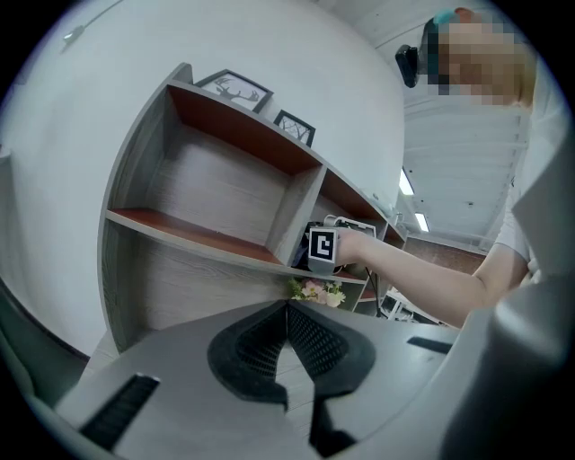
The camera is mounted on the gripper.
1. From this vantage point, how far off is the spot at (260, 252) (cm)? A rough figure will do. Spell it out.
twenty-seven centimetres
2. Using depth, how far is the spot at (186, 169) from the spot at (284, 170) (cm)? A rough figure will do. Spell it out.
twenty-three centimetres
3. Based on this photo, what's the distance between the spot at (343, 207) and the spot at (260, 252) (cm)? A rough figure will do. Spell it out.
thirty-three centimetres
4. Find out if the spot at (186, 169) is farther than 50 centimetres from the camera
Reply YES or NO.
NO
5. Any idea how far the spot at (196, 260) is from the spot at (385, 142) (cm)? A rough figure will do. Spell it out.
ninety-two centimetres
